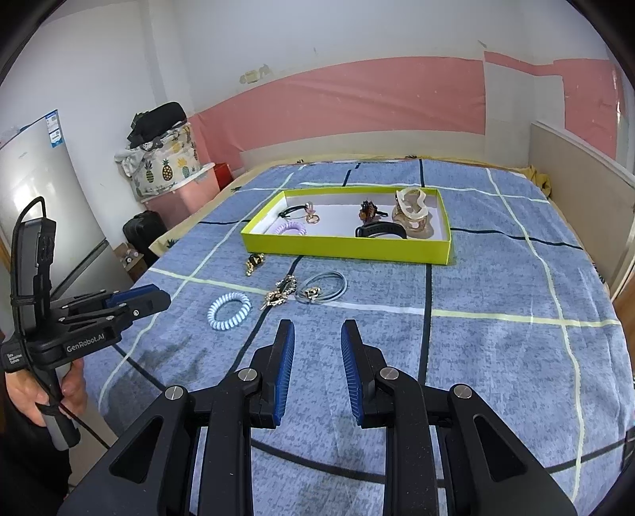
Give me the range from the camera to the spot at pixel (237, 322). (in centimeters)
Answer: 25 centimetres.
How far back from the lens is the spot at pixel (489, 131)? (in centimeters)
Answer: 96 centimetres.
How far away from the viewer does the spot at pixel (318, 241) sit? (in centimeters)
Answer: 30 centimetres.
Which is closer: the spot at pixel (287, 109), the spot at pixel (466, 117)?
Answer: The spot at pixel (466, 117).
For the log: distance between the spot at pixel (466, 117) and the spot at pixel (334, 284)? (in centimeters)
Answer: 139 centimetres.
